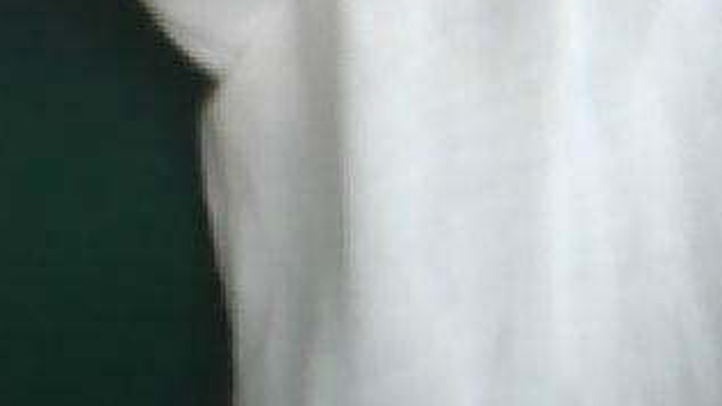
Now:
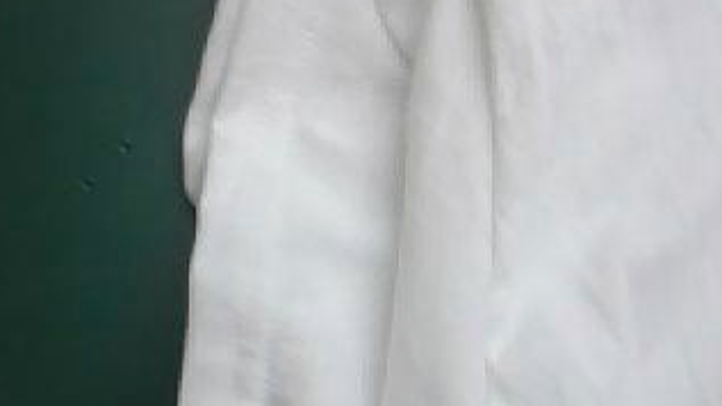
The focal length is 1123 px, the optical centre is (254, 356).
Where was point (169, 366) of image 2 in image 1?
out of view
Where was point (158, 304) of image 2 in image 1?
out of view
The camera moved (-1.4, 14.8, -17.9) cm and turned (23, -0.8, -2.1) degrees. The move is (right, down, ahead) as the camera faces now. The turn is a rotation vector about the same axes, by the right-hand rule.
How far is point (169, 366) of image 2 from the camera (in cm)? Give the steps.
Same point in image 1: out of view, so can't triangulate
Depth by eye ≈ 27.6 cm
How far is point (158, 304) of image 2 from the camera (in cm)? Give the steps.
Same point in image 1: out of view, so can't triangulate
Depth by eye ≈ 27.6 cm
